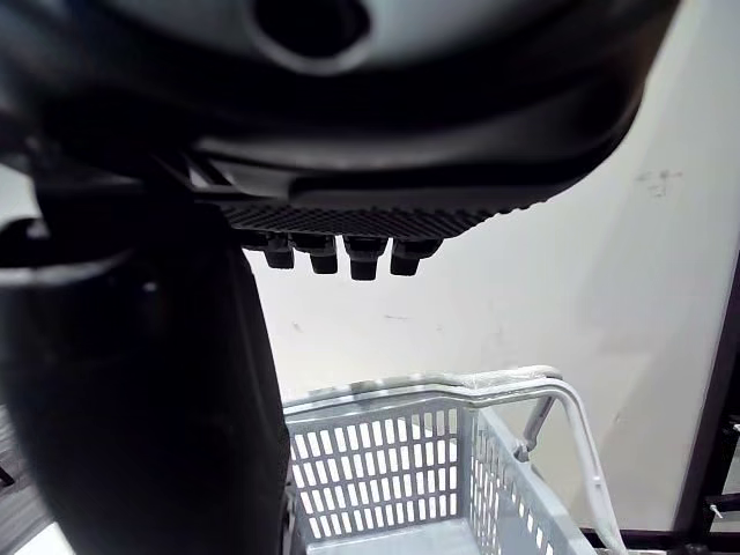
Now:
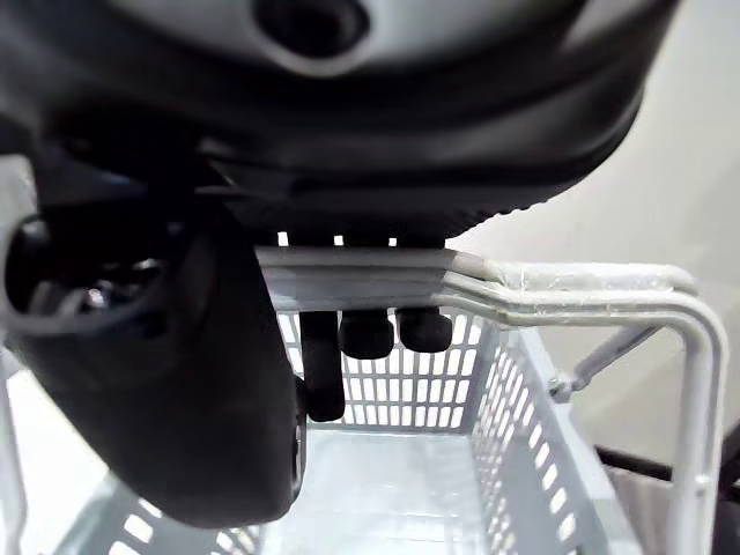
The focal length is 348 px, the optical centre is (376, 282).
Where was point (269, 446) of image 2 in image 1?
on the gripper
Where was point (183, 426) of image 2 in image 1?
on the gripper
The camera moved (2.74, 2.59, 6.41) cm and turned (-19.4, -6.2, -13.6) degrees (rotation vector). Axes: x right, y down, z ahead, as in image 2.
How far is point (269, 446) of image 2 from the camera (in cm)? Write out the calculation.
Match in image 1: it moves with the camera, so can't triangulate
Depth ~ 6.4 cm
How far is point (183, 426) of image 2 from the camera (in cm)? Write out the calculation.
Match in image 1: it moves with the camera, so can't triangulate
Depth ~ 5.1 cm
